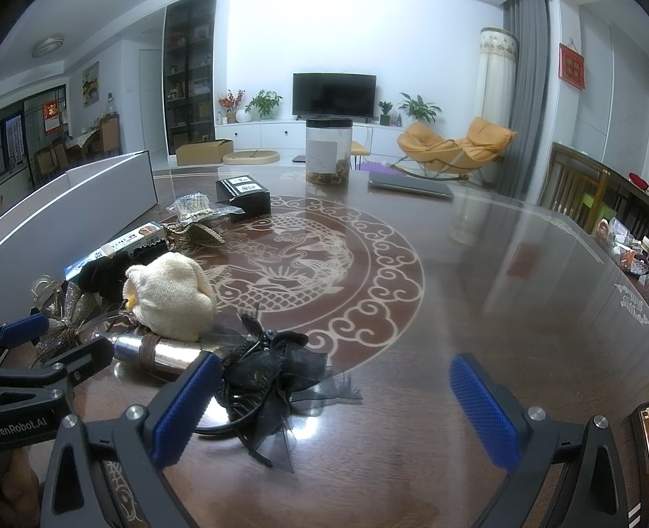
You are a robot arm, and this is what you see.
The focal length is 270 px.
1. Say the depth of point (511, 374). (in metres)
The camera is 0.16 m from point (511, 374).
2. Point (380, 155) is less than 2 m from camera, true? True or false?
false
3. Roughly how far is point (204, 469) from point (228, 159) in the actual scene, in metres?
I'd say 2.86 m.
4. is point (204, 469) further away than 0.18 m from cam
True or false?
false
